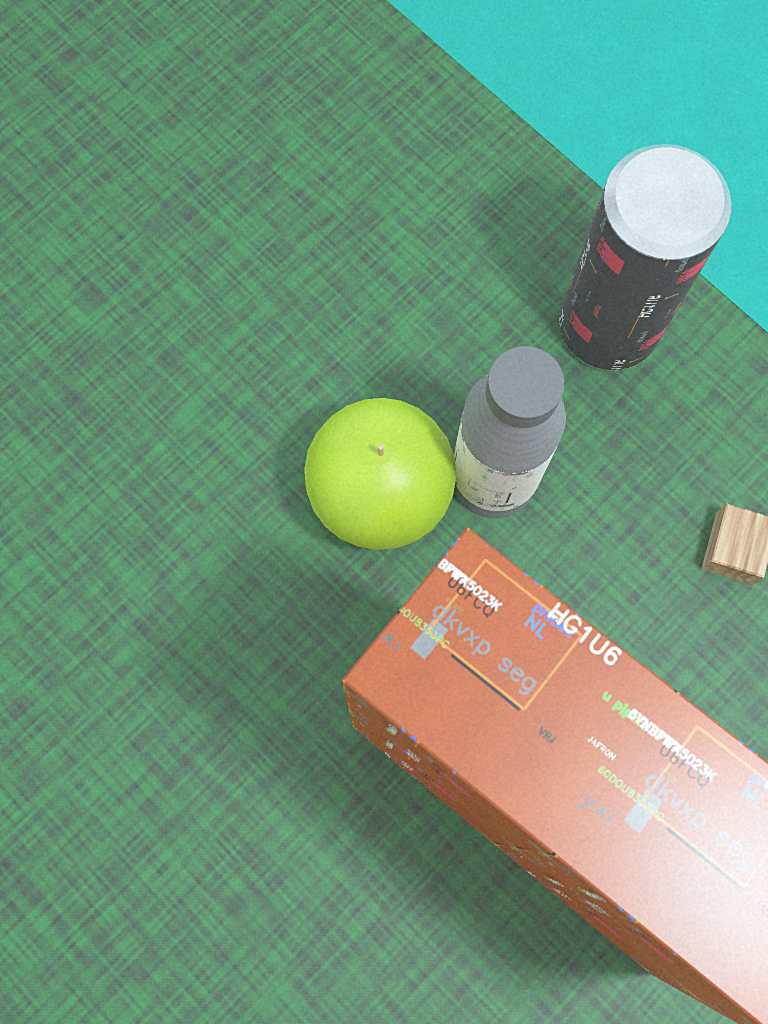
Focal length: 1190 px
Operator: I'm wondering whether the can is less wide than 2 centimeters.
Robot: No
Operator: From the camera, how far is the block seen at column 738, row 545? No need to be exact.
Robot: 57 centimeters
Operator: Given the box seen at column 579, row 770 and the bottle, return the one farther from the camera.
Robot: The bottle
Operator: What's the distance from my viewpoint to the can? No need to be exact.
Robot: 49 centimeters
